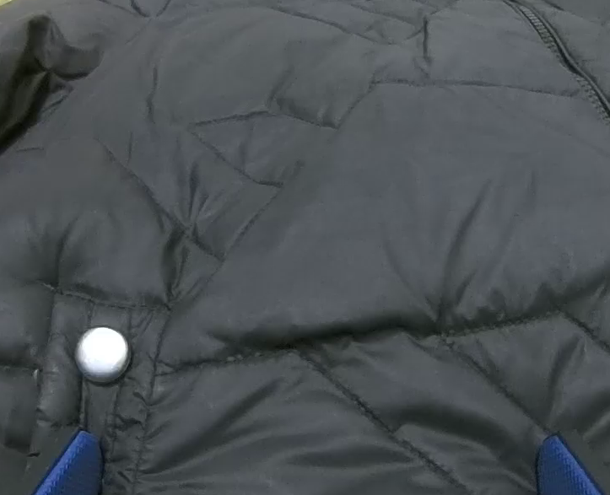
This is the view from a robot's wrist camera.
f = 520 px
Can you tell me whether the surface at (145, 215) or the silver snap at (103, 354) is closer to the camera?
The silver snap at (103, 354)
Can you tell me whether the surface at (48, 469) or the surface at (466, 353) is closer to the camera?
The surface at (48, 469)
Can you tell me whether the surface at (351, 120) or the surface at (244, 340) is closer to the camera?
The surface at (244, 340)
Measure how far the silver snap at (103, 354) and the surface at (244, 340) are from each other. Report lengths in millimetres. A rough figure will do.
Roughly 34 millimetres
